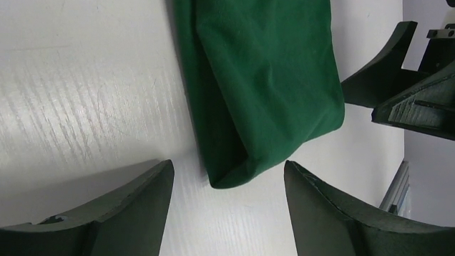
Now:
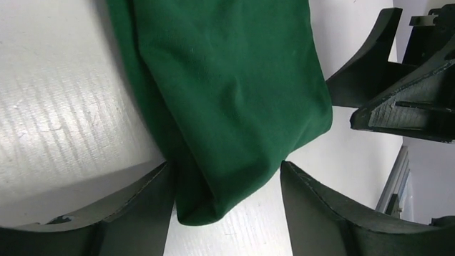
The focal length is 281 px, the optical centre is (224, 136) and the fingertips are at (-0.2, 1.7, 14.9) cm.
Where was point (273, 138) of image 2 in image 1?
[297, 118]
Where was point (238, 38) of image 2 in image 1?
[271, 30]
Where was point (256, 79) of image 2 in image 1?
[282, 68]
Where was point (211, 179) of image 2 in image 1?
[246, 142]
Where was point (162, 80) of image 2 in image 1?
[213, 53]
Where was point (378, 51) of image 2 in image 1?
[392, 58]
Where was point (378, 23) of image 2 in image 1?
[395, 33]
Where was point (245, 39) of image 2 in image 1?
[277, 33]
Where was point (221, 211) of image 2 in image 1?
[252, 173]
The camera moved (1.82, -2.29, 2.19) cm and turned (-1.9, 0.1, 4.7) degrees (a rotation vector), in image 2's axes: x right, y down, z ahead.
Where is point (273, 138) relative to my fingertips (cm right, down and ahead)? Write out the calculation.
Match in image 1: (297, 118)
Lens distortion: small
Corrected for the turn = (297, 118) rotated by (1.9, -0.1, -4.7) degrees = (295, 103)
Disparity in y = 103 − 138 = -35 px
Pixels from centre = 103 − 136 = -33 px
Depth = (focal length × move down − pixels from centre × move ahead) / disparity = (281 × (-2.29) − (-33) × 2.19) / (-35) = (-643.49 − (-72.27)) / (-35) = -571.22 / (-35) = 16.3 cm
Right of the camera = (x − centre x) × depth / focal length = (273 − 224) × 16.3 / 281 = 2.8 cm
Down from the camera = (y − centre y) × depth / focal length = (138 − 136) × 16.3 / 281 = 0.1 cm
Offset = (right, down, depth) − fingertips = (2.8, 0.1, 16.3) − (-0.2, 1.7, 14.9) = (3.0, -1.6, 1.4) cm
Between the fingers? no
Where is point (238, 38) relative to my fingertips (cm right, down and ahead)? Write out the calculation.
Match in image 1: (271, 30)
Lens distortion: small
Corrected for the turn = (271, 30) rotated by (1.9, -0.1, -4.7) degrees = (262, 16)
Disparity in x = 262 − 238 = 24 px
Pixels from centre = 262 − 224 = 38 px
Depth = (focal length × move right − pixels from centre × move ahead) / disparity = (281 × 1.82 − 38 × 2.19) / 24 = (511.42 − 83.22) / 24 = 428.2 / 24 = 17.8 cm
Right of the camera = (x − centre x) × depth / focal length = (238 − 224) × 17.8 / 281 = 0.9 cm
Down from the camera = (y − centre y) × depth / focal length = (38 − 136) × 17.8 / 281 = -6.2 cm
Offset = (right, down, depth) − fingertips = (0.9, -6.2, 17.8) − (-0.2, 1.7, 14.9) = (1.1, -7.9, 2.9) cm
Between the fingers? no
